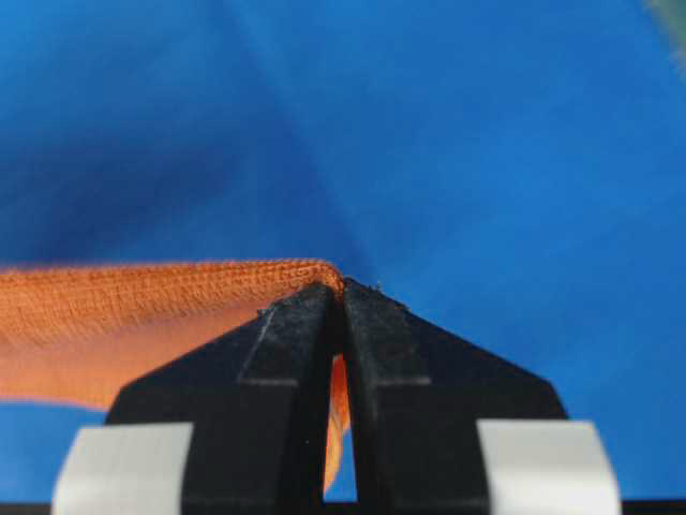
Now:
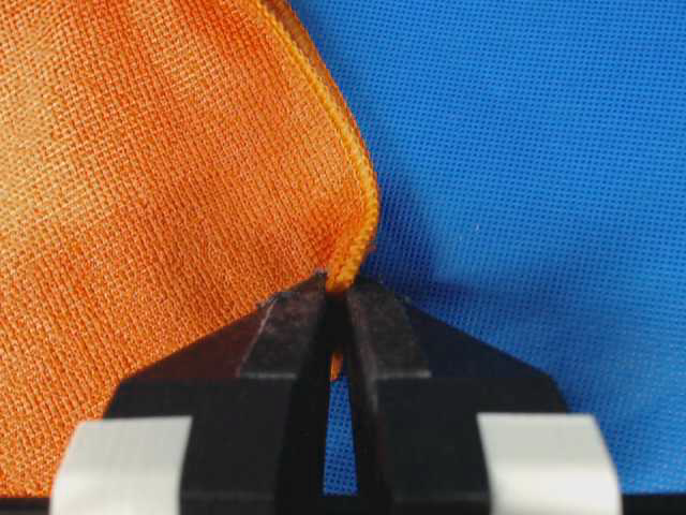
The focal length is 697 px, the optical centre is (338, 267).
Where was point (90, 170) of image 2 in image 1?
hidden
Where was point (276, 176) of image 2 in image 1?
hidden
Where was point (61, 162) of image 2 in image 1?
hidden
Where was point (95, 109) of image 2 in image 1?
hidden
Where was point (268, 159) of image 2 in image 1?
hidden
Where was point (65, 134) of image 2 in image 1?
hidden
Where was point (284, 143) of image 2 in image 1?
hidden
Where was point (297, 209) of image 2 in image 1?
hidden
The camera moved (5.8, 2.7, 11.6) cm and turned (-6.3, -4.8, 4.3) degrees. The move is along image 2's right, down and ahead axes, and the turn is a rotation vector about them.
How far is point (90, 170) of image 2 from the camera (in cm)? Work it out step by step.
In image 1: hidden, so can't triangulate
Depth by eye ≈ 17.5 cm
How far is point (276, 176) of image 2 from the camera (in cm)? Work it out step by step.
In image 1: hidden, so can't triangulate
Depth by eye ≈ 17.6 cm
